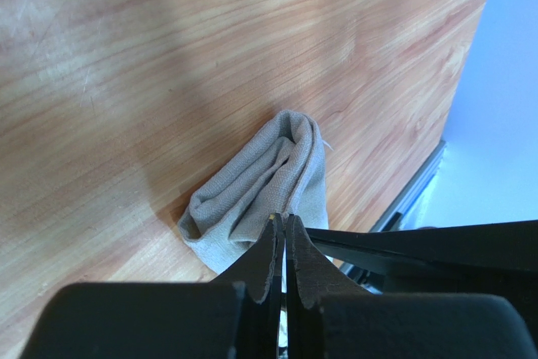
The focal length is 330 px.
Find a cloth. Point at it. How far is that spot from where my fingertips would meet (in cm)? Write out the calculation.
Where the fingertips would meet: at (285, 221), depth ≈ 14.9 cm
Cloth: at (269, 182), depth ≈ 16.8 cm
Ahead = object depth - fingertip depth = 16.8 - 14.9 = 1.9 cm
Right of the fingertips ≈ -0.8 cm
Down from the fingertips ≈ -1.8 cm
Total distance = √(ahead² + right² + down²) = √(1.9² + (-0.8)² + (-1.8)²) = 2.7 cm
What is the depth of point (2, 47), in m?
0.083
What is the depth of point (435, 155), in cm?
63.0
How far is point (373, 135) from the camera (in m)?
0.322
